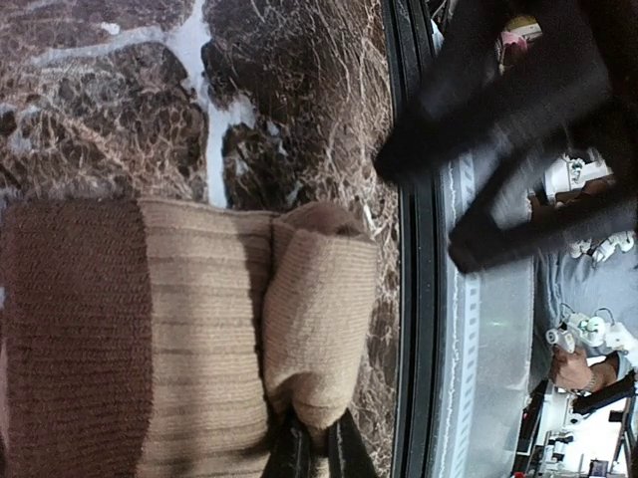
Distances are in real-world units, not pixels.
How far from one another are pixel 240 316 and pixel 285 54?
0.090 meters

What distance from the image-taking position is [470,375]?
22.5 centimetres

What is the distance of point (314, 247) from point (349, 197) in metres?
0.054

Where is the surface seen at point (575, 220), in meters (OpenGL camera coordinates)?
(0.061, 0.004, -0.062)

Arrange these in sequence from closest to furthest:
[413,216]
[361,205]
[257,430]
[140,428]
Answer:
[140,428] → [257,430] → [361,205] → [413,216]

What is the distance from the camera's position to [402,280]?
15.7 centimetres

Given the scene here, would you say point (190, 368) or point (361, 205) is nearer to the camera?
point (190, 368)

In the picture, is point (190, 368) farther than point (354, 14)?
No

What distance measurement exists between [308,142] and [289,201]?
0.078 ft

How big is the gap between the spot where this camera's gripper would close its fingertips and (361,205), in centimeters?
8.3

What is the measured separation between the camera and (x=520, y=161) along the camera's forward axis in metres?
0.082

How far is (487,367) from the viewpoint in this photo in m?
0.268

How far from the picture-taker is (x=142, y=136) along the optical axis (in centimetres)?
7.2

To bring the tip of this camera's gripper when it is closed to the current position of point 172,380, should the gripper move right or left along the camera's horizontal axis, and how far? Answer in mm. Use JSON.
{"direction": "left", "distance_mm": 32}

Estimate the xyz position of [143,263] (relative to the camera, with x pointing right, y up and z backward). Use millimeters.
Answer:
(-35, -5, -65)

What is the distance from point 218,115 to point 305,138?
0.035m

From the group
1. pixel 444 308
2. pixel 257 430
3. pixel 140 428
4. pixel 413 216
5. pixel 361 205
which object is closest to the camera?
pixel 140 428

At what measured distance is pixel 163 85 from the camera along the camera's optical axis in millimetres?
76

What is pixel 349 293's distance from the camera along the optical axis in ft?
0.273

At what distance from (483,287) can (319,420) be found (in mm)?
225

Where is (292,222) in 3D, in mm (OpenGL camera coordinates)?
(-5, 4, -89)

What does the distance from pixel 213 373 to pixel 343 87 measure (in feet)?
0.392

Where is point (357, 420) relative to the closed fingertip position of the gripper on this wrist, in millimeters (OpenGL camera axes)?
(17, -20, -33)

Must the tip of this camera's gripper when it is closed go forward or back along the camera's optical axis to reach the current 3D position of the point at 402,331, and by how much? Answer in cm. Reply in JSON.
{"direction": "forward", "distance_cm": 6.3}

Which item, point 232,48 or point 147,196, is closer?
point 147,196

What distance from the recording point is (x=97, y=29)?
0.062 meters

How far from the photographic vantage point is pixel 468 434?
0.751ft
